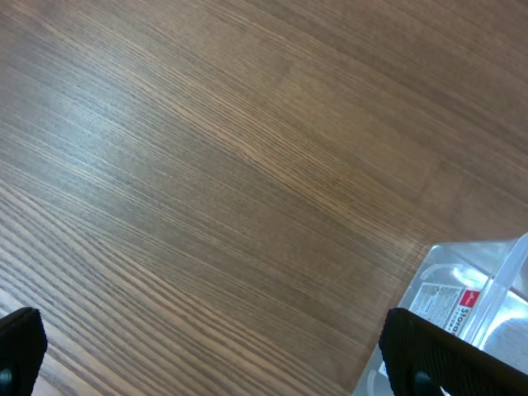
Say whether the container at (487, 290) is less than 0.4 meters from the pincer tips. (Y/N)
Y
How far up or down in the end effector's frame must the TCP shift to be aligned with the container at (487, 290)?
0.075 meters down
